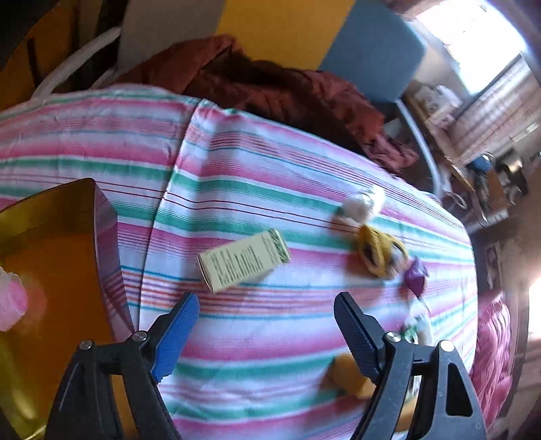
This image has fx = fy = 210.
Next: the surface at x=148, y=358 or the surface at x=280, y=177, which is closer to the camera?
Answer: The surface at x=148, y=358
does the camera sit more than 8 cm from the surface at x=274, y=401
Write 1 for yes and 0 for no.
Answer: 1
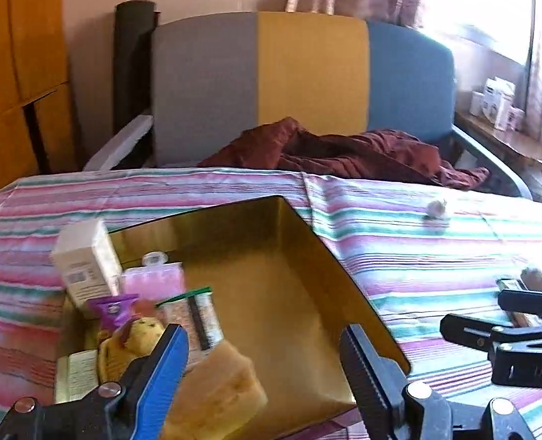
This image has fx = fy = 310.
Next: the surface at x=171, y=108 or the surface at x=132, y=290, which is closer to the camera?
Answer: The surface at x=132, y=290
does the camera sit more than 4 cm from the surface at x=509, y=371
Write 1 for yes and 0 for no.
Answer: 1
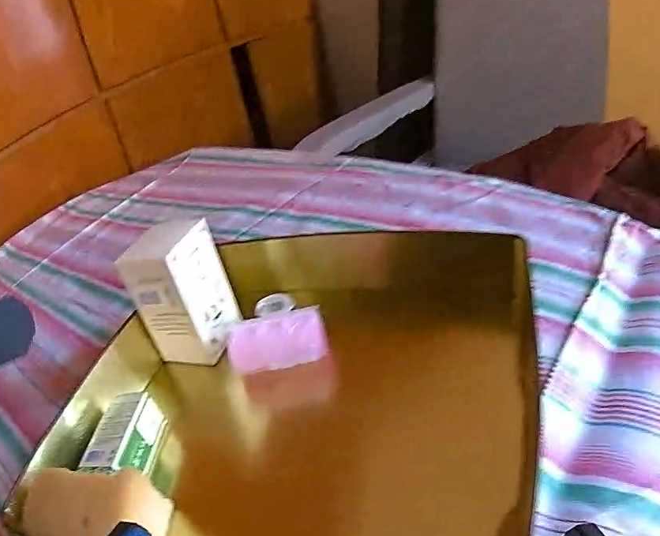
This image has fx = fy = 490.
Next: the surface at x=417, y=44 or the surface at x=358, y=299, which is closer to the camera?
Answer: The surface at x=358, y=299
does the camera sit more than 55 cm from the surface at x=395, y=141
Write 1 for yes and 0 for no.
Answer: 1
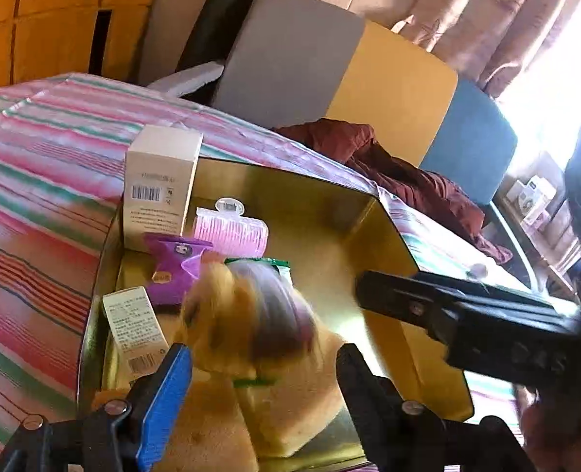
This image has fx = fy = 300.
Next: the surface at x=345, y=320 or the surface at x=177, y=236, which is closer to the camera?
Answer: The surface at x=177, y=236
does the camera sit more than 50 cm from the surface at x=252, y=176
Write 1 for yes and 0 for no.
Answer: 0
